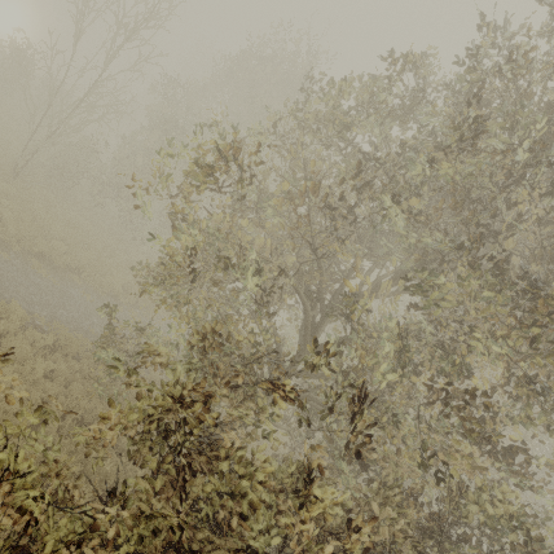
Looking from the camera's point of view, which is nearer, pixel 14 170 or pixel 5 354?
pixel 5 354

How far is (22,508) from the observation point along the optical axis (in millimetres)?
2506

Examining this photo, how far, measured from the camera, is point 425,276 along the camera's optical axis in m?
6.15

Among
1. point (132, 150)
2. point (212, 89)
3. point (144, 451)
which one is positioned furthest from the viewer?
point (212, 89)

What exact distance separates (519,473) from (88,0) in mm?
20130

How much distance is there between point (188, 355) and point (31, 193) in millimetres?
12241

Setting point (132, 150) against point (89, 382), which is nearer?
point (89, 382)

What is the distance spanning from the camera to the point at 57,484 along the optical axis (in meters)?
3.84

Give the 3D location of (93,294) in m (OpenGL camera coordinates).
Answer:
(-7.14, -0.67, -15.27)

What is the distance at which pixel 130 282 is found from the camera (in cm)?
1863

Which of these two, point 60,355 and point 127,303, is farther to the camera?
point 127,303

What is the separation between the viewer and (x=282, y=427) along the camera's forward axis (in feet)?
35.0

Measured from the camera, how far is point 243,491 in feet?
12.8

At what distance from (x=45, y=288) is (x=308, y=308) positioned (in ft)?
30.2

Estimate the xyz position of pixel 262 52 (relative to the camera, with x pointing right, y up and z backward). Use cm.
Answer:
(-86, 1136, -2069)

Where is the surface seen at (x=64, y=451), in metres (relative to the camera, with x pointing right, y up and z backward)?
(-4.51, -3.67, -8.31)

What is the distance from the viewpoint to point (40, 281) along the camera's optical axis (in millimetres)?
12892

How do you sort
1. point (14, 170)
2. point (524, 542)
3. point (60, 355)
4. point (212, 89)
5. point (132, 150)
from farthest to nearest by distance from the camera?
point (212, 89)
point (132, 150)
point (14, 170)
point (60, 355)
point (524, 542)

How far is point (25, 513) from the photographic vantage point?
252cm

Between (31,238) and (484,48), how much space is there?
1432cm

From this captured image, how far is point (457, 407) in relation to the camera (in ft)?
16.8

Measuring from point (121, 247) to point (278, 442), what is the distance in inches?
666

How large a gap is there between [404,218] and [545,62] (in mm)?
2541
